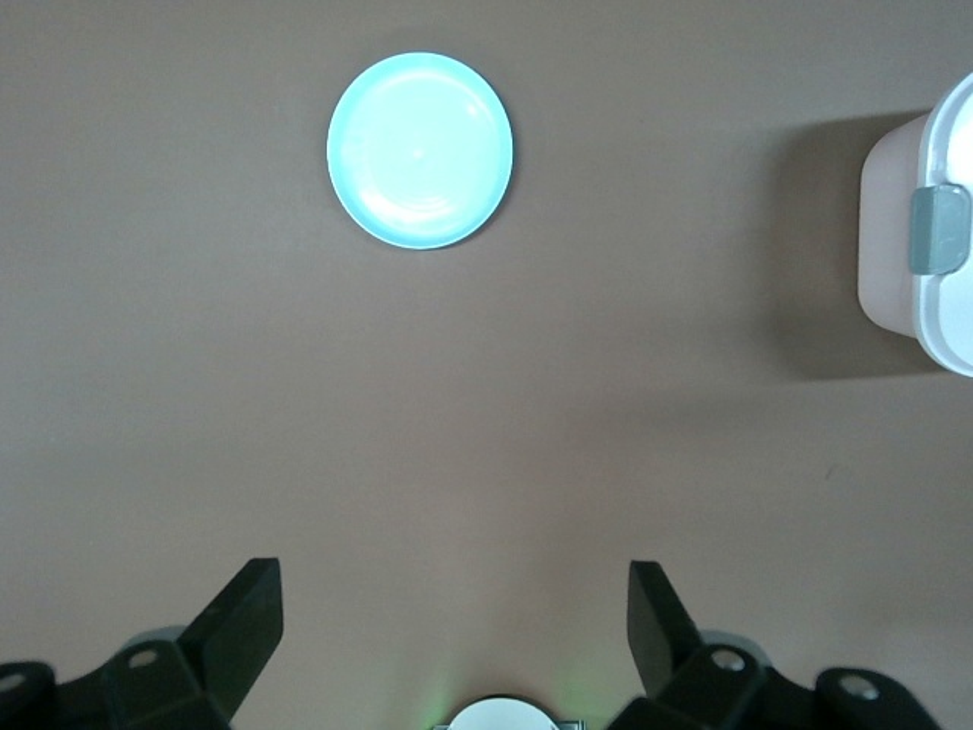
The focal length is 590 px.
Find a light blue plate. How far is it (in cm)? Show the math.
Position in the image: (420, 140)
Endpoints: (419, 53), (419, 248)
Span in pixels = 248 − 53 = 195 px
True span ≈ 18.5 cm
Depth = focal length × true span ÷ span in pixels = 590 × 18.5 ÷ 195 = 56.0 cm
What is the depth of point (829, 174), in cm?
57.8
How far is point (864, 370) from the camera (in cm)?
61.3
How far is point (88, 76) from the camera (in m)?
0.599
